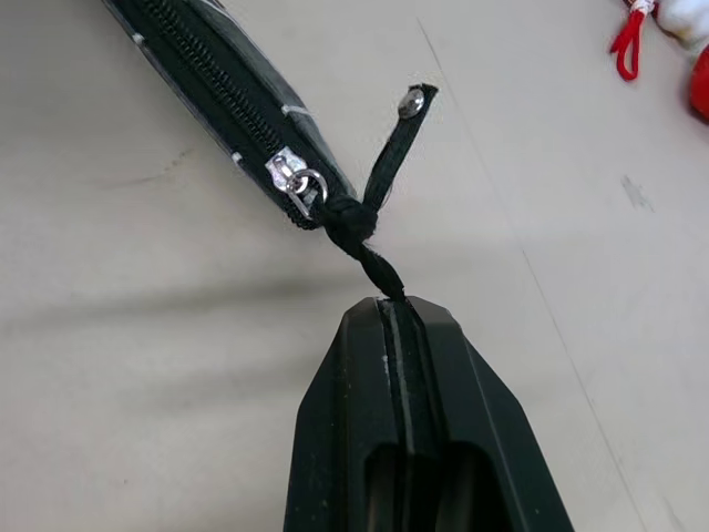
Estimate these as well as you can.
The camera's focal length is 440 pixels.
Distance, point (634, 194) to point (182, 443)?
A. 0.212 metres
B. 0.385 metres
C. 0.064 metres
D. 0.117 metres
B
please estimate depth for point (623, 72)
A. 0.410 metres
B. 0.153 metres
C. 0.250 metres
A
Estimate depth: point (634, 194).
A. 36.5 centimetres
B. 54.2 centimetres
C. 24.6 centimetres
A
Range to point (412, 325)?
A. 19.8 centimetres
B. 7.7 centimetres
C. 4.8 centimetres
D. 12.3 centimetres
B
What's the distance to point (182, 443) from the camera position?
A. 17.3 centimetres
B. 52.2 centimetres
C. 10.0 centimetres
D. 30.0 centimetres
A
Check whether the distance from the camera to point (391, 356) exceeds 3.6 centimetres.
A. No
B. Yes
B
